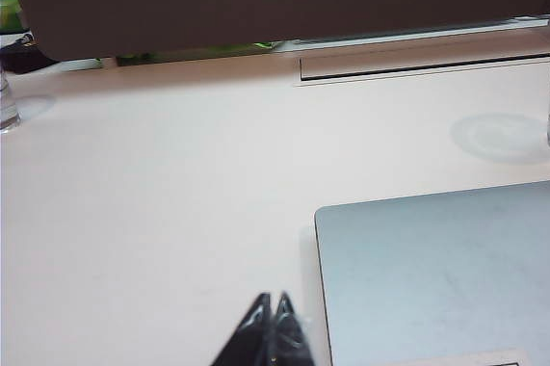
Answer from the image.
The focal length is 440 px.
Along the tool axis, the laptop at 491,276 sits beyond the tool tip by 0.125 m.
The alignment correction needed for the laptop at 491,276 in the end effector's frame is 0.112 m to the right and 0.121 m down.
